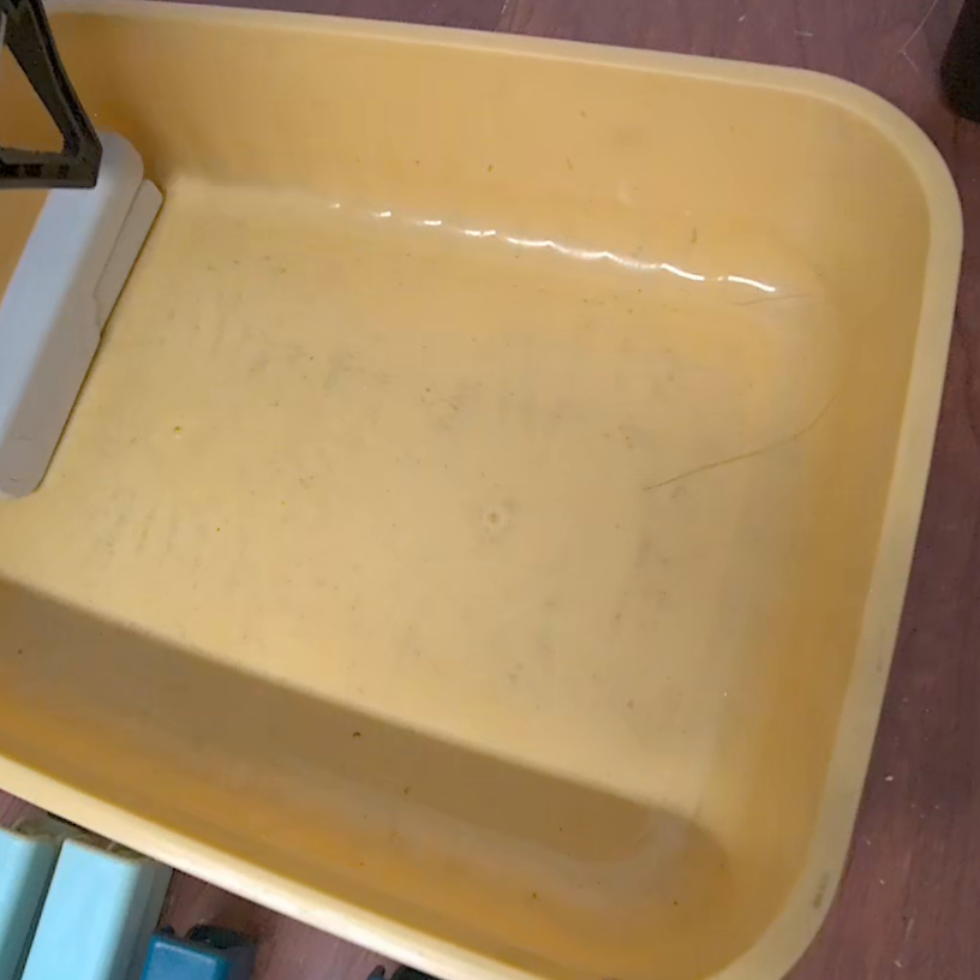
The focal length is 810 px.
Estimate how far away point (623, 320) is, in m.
0.297
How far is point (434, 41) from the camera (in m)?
0.262
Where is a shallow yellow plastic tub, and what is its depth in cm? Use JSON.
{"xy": [424, 622], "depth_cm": 27.9}
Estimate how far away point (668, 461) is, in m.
0.279
